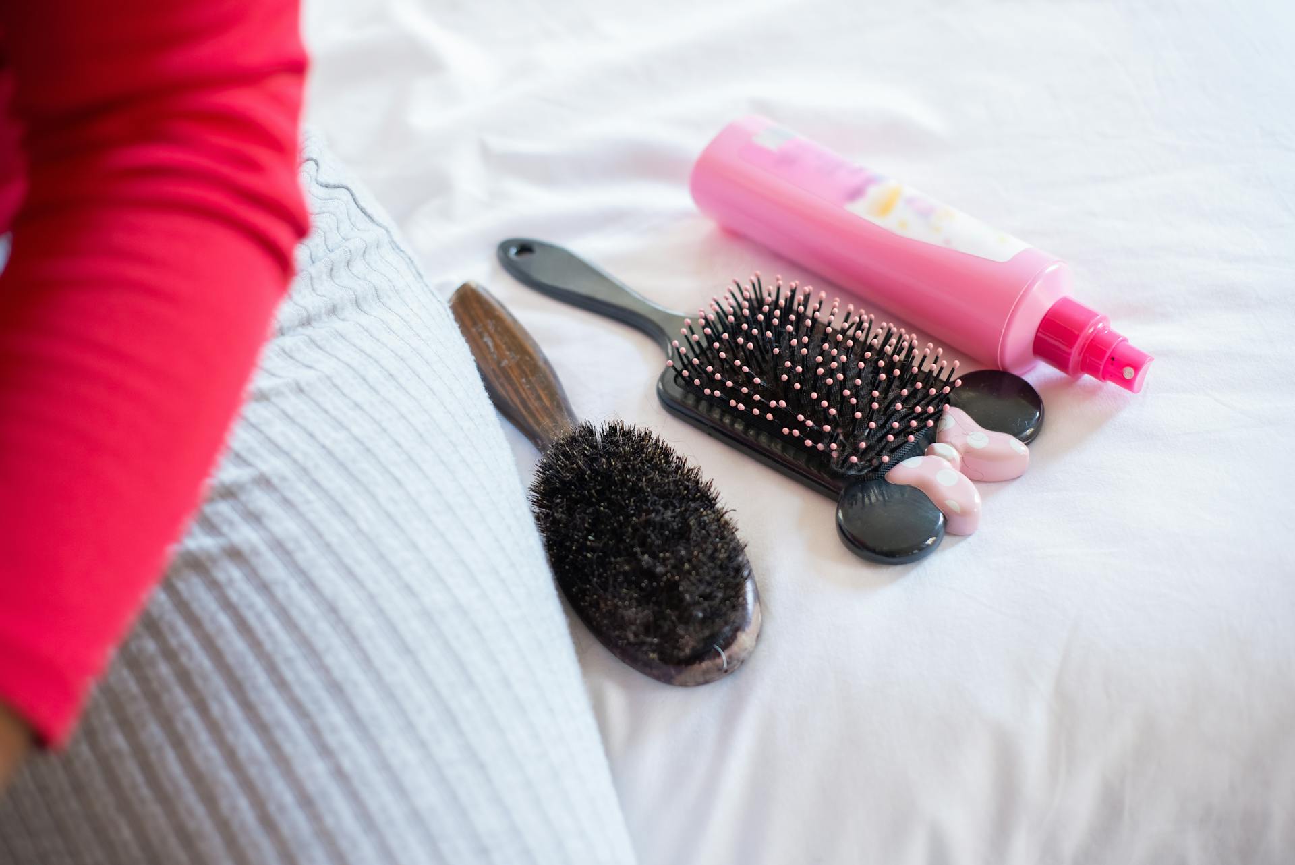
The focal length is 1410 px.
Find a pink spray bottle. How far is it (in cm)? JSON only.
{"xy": [909, 253], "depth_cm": 61.7}
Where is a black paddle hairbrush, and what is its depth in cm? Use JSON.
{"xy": [806, 390], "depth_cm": 57.5}
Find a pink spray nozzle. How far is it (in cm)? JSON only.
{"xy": [1089, 346], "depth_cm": 58.3}
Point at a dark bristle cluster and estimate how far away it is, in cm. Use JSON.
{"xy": [816, 372], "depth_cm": 57.6}
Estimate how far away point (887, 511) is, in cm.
55.0
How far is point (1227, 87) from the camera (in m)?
0.690
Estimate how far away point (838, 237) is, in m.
0.638
